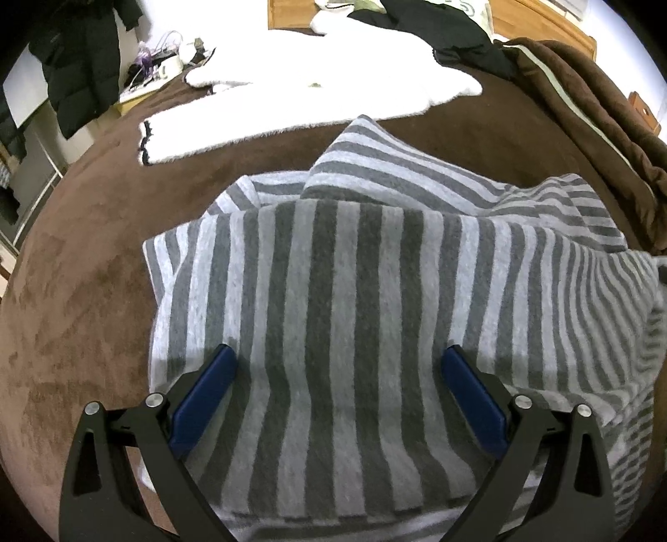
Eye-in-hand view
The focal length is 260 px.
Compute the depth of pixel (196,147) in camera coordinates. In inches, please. Approximately 7.8 inches
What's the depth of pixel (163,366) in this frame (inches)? Approximately 3.8 inches
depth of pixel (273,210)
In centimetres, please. Approximately 10.8 centimetres
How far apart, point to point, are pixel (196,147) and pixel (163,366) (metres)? Approximately 0.201 metres
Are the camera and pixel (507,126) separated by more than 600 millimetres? Nope
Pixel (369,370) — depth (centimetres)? Approximately 9.7 centimetres
